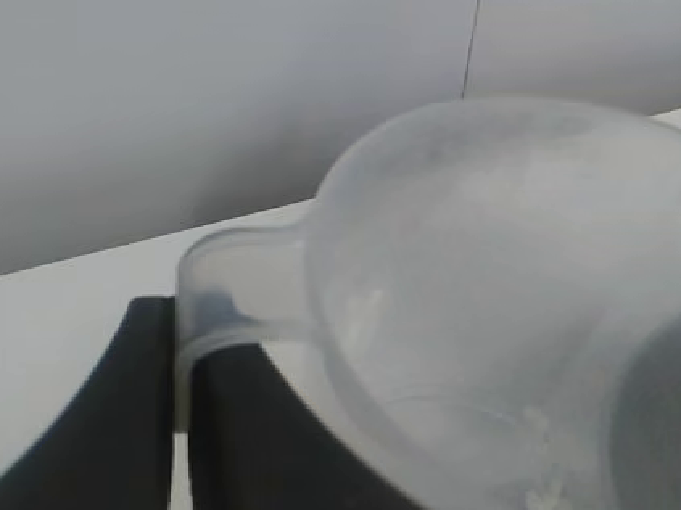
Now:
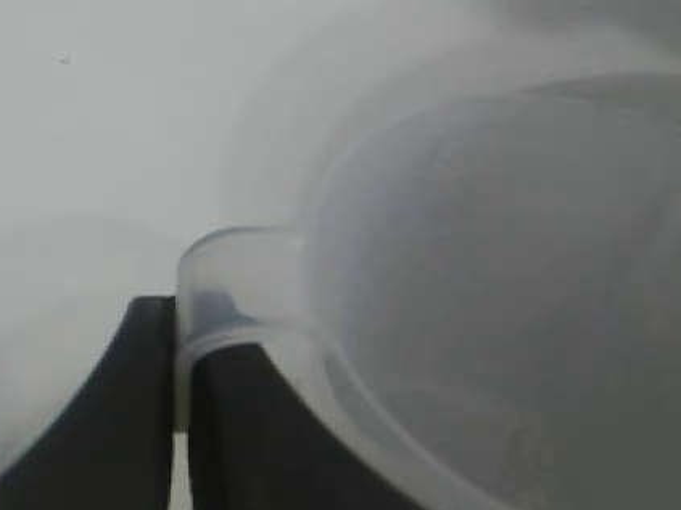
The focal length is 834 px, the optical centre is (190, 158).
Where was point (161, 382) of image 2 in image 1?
on the gripper
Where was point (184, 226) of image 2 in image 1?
out of view
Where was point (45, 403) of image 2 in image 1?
out of view
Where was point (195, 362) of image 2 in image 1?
on the gripper
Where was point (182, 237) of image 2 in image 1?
out of view
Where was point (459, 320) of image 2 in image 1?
out of view
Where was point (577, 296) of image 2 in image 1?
out of view
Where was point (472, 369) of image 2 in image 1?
out of view
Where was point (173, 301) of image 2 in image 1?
on the gripper
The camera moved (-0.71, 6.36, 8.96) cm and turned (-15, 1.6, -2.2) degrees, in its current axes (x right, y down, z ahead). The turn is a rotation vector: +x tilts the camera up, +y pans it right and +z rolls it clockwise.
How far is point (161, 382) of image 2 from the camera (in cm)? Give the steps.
Same point in image 1: it moves with the camera, so can't triangulate
Estimated depth ≈ 9.5 cm
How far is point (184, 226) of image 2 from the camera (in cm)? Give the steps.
Same point in image 1: out of view, so can't triangulate
Estimated depth ≈ 20.6 cm
